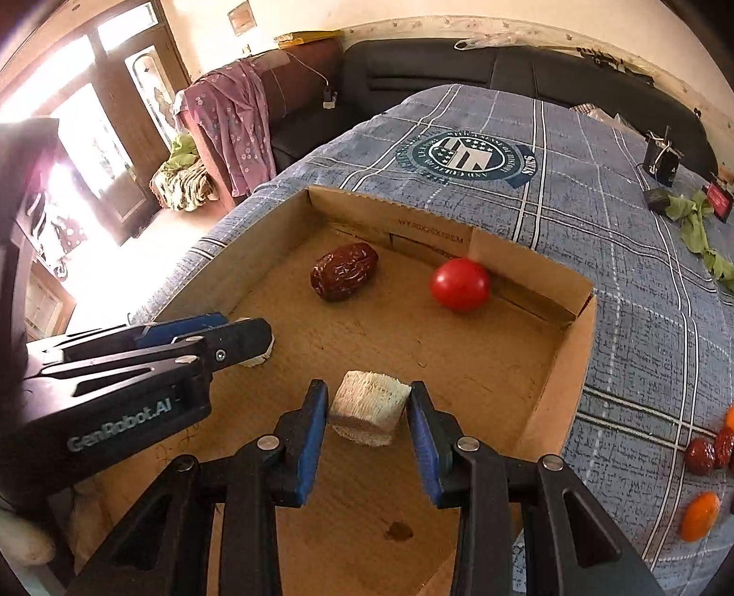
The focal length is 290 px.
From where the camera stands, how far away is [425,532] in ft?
0.30

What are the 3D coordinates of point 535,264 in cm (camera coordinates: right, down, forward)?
(8.5, -1.8, 12.8)

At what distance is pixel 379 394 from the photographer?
10.3cm

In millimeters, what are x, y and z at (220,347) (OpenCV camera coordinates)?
(-61, 20, 107)

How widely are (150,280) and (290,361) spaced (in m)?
2.03

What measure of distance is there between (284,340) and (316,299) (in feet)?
0.11

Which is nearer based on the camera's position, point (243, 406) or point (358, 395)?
point (358, 395)

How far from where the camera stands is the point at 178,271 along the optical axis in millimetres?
226

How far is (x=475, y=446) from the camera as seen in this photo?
0.07 metres

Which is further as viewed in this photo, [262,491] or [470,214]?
[470,214]

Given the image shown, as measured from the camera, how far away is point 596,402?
0.11m

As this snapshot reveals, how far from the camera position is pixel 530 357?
13.2 cm

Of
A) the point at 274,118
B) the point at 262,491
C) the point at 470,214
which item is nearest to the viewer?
the point at 262,491

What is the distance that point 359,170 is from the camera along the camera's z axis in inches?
10.72

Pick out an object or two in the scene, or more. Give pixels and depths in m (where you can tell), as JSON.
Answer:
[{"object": "red tomato", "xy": [459, 284], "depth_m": 0.142}, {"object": "wrinkled red date", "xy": [344, 270], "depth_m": 0.166}, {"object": "black sofa", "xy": [463, 69]}]

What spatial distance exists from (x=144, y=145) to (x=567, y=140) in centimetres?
332.7

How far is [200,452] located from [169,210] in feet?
9.47

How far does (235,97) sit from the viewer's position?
942 mm
